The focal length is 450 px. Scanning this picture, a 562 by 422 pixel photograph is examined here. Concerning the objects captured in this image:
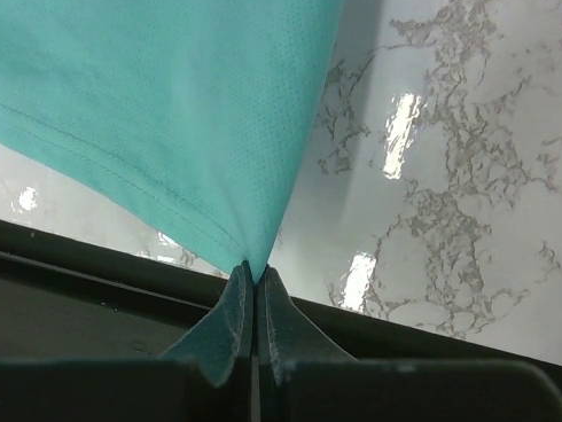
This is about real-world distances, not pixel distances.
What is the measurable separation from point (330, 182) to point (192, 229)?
59mm

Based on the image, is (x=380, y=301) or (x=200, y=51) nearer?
(x=200, y=51)

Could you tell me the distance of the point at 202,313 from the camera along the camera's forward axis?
20.2 centimetres

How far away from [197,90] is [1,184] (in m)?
0.107

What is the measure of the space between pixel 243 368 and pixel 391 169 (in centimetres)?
11.8

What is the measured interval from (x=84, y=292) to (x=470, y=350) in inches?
6.84

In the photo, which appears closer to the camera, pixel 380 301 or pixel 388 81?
pixel 388 81

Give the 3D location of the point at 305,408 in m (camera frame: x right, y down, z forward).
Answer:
(0.002, 0.014, 0.032)

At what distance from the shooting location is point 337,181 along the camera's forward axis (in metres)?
0.175

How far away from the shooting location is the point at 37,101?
17.8 cm

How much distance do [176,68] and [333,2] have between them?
6.2 cm

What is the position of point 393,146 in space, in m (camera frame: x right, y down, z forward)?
(0.042, -0.024, 0.168)

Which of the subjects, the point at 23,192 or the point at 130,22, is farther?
the point at 23,192

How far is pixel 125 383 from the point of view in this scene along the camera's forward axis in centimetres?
3.3

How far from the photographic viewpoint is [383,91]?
16.3 cm

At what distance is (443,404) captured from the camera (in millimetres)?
33

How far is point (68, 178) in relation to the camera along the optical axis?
0.190 m

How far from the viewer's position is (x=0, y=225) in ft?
0.665

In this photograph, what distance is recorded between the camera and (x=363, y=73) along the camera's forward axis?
0.162m

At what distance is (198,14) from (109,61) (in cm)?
4.2

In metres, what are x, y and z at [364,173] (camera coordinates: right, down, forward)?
(0.032, -0.014, 0.173)
